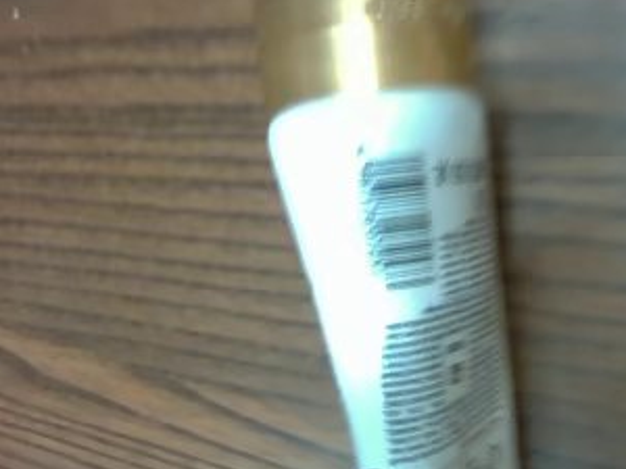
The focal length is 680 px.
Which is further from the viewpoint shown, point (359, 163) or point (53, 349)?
point (53, 349)

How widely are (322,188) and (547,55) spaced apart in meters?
0.075

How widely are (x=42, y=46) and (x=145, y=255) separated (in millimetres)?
69

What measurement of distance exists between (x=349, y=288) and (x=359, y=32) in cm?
5.0

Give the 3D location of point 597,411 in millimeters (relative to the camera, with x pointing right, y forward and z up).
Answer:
(75, 169, -47)

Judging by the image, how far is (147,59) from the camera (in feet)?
0.666

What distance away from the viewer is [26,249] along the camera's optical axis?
22.4 centimetres

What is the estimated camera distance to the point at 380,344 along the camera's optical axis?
13.2 centimetres

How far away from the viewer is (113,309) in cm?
21.5

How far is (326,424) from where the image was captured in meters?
0.195

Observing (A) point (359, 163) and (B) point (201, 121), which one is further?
(B) point (201, 121)

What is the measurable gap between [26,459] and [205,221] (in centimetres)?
10.6

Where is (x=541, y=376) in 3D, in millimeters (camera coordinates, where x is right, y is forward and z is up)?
(61, 173, -38)

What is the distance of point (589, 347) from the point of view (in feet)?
0.554

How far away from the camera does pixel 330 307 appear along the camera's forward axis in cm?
13.8

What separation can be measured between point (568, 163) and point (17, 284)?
17.2 cm

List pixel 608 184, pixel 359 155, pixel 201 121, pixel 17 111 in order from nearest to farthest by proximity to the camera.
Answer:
pixel 359 155 → pixel 608 184 → pixel 201 121 → pixel 17 111

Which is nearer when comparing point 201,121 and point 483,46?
point 483,46

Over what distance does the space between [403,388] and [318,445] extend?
7.4cm

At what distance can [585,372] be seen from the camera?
0.170 meters

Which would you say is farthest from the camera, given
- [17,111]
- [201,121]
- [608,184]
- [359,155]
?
[17,111]

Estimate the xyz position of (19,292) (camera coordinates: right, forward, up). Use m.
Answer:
(-0.092, 0.226, -0.019)

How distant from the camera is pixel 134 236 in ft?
0.689
